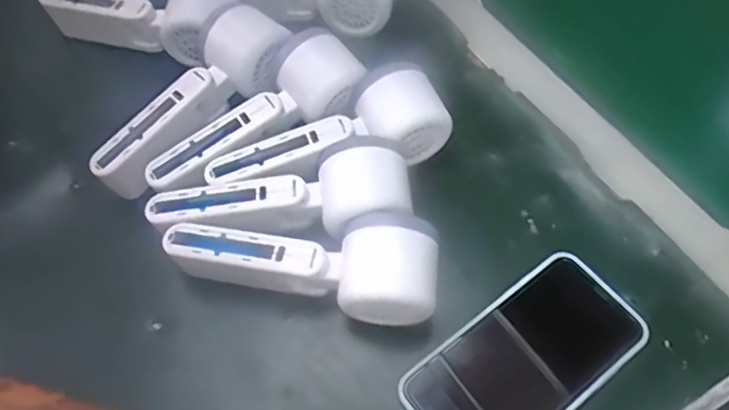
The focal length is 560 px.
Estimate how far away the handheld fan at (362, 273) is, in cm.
34.1
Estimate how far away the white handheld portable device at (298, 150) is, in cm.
37.7
